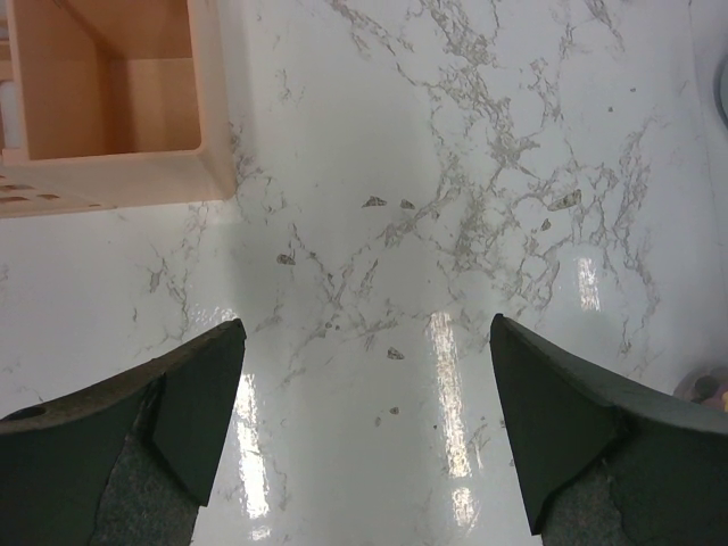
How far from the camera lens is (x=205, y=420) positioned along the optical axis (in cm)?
11.4

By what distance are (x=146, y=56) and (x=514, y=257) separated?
0.24m

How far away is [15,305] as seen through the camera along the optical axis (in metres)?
0.23

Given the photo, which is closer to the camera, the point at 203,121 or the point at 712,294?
the point at 203,121

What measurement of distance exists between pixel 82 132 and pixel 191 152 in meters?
0.08

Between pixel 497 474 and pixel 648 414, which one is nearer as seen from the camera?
pixel 648 414

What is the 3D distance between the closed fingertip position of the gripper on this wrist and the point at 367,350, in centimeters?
11.9

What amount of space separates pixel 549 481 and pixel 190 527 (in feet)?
0.28

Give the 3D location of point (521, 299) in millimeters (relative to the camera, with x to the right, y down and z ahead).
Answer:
(95, 16, 282)

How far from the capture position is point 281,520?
0.835 feet

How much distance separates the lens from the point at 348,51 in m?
0.27

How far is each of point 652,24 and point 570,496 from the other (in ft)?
1.11

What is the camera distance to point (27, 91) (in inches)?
6.34

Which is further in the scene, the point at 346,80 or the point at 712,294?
the point at 712,294

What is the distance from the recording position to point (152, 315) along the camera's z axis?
24.6cm

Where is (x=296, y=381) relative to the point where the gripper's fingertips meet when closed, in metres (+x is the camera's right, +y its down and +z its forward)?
(-0.041, 0.043, 0.109)

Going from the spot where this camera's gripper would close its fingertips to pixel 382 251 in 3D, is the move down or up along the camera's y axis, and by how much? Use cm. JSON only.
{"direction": "up", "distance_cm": 3.2}

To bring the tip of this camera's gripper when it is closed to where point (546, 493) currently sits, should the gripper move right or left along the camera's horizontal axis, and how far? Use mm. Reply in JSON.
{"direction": "right", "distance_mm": 42}

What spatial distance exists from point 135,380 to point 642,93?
345 millimetres

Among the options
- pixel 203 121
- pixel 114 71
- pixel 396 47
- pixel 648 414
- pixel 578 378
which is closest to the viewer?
pixel 648 414

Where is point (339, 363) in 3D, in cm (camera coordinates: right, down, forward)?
(-1.8, 5.2, 26.2)

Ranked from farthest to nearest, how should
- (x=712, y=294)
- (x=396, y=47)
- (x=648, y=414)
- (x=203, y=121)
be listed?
1. (x=712, y=294)
2. (x=396, y=47)
3. (x=203, y=121)
4. (x=648, y=414)

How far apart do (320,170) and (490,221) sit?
0.11 metres

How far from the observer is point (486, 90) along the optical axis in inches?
11.09

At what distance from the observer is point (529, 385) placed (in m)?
0.11

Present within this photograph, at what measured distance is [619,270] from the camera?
29.4 centimetres

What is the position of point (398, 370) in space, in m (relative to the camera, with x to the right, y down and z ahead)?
(0.017, 0.057, 0.268)
